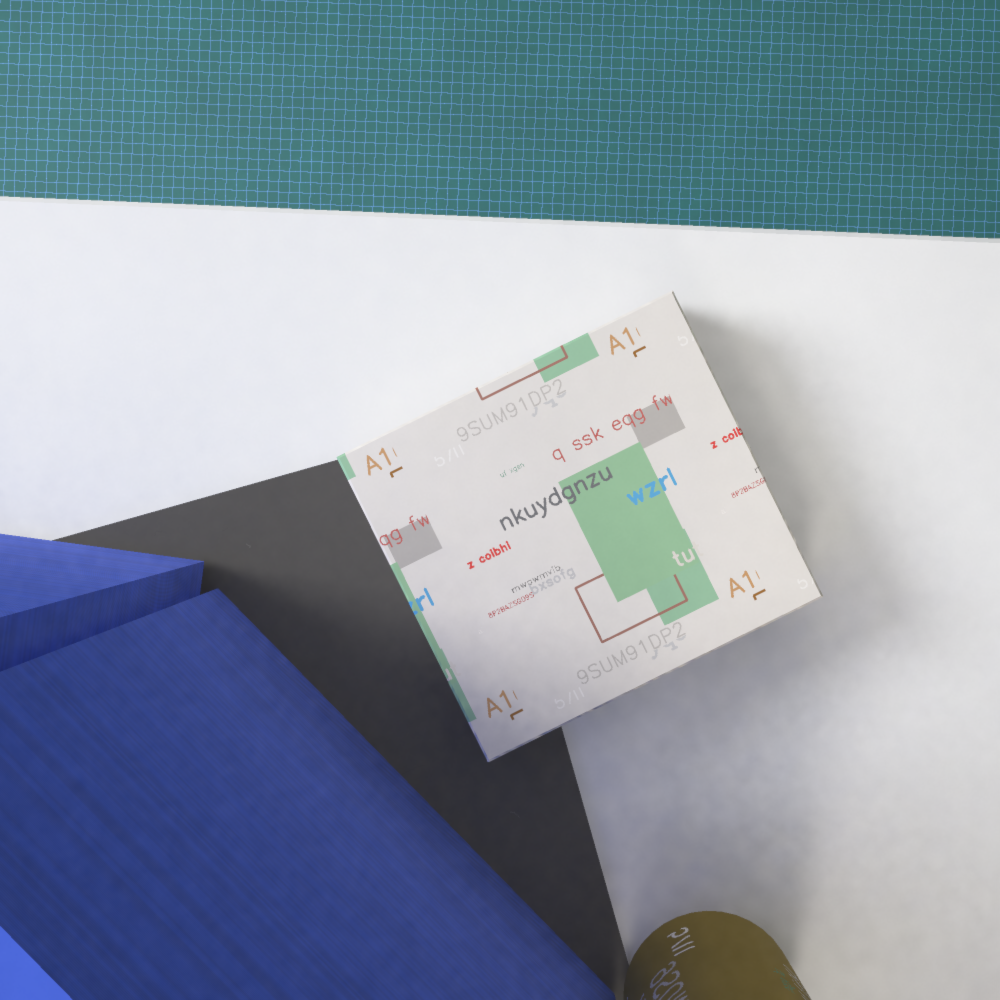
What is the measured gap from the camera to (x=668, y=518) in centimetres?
43.4

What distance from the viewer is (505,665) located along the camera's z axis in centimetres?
43.5

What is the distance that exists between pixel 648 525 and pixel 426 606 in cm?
7.8

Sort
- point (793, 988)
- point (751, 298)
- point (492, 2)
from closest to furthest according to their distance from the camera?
point (793, 988) → point (751, 298) → point (492, 2)

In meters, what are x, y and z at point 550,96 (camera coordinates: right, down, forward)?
(0.050, -0.401, 1.303)

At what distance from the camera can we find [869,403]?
46.6 centimetres

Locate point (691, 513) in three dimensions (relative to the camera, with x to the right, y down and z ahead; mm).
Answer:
(63, 4, 434)

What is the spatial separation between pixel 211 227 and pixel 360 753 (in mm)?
192

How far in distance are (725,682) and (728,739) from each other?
0.020m

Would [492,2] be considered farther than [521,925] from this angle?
Yes

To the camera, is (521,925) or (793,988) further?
(521,925)

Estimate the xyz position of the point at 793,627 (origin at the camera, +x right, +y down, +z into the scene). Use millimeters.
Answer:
(105, 45, 467)

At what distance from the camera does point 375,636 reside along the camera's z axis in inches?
18.31

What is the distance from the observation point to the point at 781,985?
1.310ft

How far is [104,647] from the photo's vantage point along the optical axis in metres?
0.322

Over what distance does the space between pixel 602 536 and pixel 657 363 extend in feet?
0.197

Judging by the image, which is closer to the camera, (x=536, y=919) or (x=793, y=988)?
(x=793, y=988)

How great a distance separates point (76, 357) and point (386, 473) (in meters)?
0.124

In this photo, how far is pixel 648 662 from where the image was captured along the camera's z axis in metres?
0.435

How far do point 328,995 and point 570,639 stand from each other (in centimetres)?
18.6

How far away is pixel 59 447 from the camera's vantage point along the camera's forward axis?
46.6 centimetres

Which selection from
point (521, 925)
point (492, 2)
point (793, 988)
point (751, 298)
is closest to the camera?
point (793, 988)

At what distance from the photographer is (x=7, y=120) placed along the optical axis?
1.303 meters
